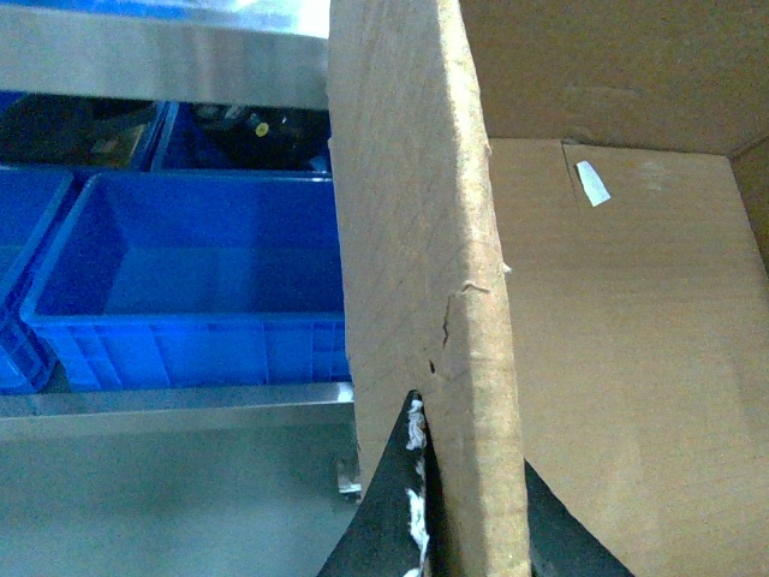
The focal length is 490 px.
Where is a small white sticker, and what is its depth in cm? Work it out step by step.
Position in the image: (591, 182)
Edges: (581, 162), (602, 202)
Apparent size = sqrt((602 - 581)^2 + (202 - 162)^2) = 45 px
Actual size: about 3.1 cm
Distance = focal length * actual size / apparent size = 490 * 3.1 / 45 = 33.8 cm
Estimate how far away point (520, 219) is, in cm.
30.1
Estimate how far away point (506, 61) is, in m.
0.247
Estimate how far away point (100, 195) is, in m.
0.804
